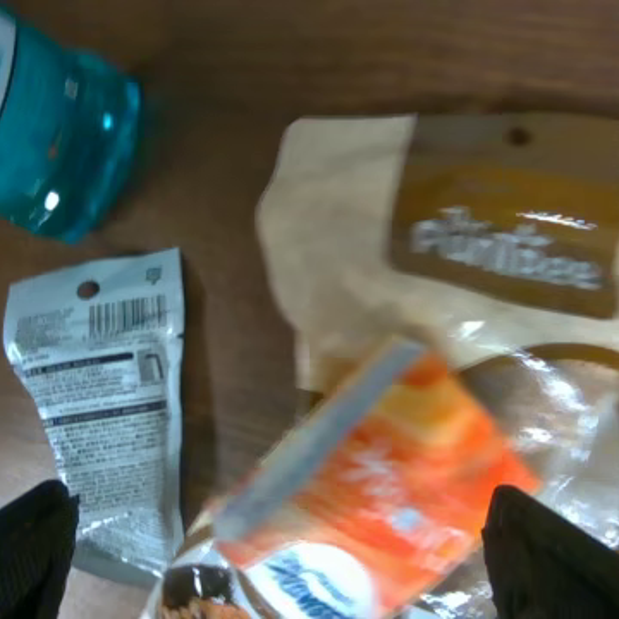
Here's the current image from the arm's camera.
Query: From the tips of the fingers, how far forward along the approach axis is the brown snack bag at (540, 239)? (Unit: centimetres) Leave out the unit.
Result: 8.7
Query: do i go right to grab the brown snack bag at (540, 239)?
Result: Yes
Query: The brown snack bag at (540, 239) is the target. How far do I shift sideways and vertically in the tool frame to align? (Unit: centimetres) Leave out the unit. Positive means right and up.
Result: 7.8, 2.1
